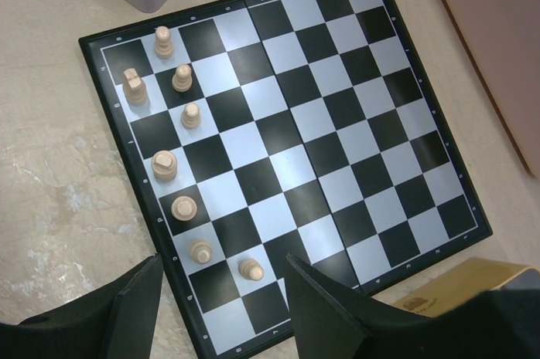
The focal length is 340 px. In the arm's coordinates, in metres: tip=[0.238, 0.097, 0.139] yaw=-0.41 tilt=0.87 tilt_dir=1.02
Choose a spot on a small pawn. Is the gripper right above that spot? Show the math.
Small pawn: at (164, 48)
Where the gripper would land: (204, 245)
Gap right in the picture: about -0.030 m
Gap up in the picture: about 0.149 m
Picture right, in the arm's axes = (cos(yaw), sin(yaw)) = (cos(-0.41), sin(-0.41)) = (0.917, -0.399)
Picture up, in the arm's axes = (-sin(yaw), cos(yaw)) = (0.399, 0.917)
Move = gap right * picture right + gap up * picture up = -0.030 * (0.917, -0.399) + 0.149 * (0.399, 0.917) = (0.032, 0.149) m
New position = tip + move = (0.238, 0.097) + (0.032, 0.149) = (0.270, 0.246) m
Distance to move = sqrt(0.032^2 + 0.149^2) = 0.152 m
Lined up (within 0.02 m)? 0.152 >= 0.02, so no
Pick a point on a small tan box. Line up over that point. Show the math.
Small tan box: at (481, 274)
Where the gripper would land: (204, 245)
Gap right in the picture: about 0.239 m
Gap up in the picture: about -0.031 m
Picture right, in the arm's axes = (cos(yaw), sin(yaw)) = (cos(-0.41), sin(-0.41)) = (0.917, -0.399)
Picture up, in the arm's axes = (-sin(yaw), cos(yaw)) = (0.399, 0.917)
Move = gap right * picture right + gap up * picture up = 0.239 * (0.917, -0.399) + (-0.031) * (0.399, 0.917) = (0.207, -0.124) m
New position = tip + move = (0.238, 0.097) + (0.207, -0.124) = (0.445, -0.027) m
Distance to move = sqrt(0.207^2 + (-0.124)^2) = 0.241 m
Lined up already (within 0.02 m)? 0.241 >= 0.02, so no
